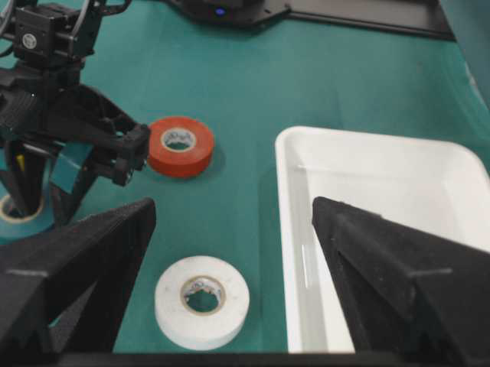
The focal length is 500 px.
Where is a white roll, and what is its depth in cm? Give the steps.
Location: (196, 330)
Edge pixels: (155, 303), (249, 303)
Span in the image = 249 - 155 = 94 px
True span ≈ 7.5 cm
Distance = focal length * true span / span in the image = 500 * 7.5 / 94 = 39.9 cm
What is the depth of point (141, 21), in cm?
69.0
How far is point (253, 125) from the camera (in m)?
0.577
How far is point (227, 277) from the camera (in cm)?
41.8
